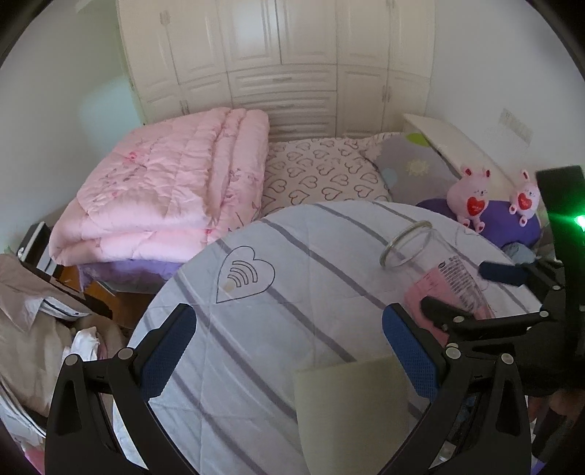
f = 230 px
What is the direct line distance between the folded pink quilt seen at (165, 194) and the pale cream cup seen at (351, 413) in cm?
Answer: 72.3 centimeters.
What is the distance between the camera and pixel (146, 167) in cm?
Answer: 73.8 centimeters.
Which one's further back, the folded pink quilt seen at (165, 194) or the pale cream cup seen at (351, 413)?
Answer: The folded pink quilt.
